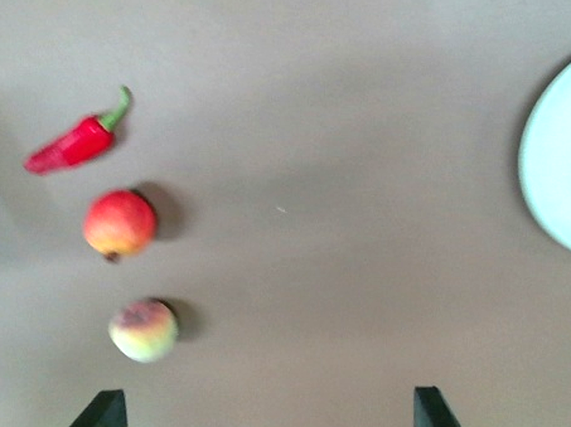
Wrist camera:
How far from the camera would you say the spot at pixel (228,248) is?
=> roughly 60.3 cm
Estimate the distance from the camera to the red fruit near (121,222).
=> roughly 55.3 cm
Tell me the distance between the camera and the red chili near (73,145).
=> roughly 56.3 cm
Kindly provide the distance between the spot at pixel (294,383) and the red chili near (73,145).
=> roughly 40.8 cm
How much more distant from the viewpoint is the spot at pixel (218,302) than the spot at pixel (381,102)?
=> roughly 15.0 cm
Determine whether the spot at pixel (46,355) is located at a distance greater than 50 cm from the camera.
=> yep
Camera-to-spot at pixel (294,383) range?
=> roughly 65.5 cm
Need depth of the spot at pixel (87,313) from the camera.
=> roughly 70.9 cm
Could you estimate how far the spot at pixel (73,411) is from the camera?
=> roughly 80.4 cm
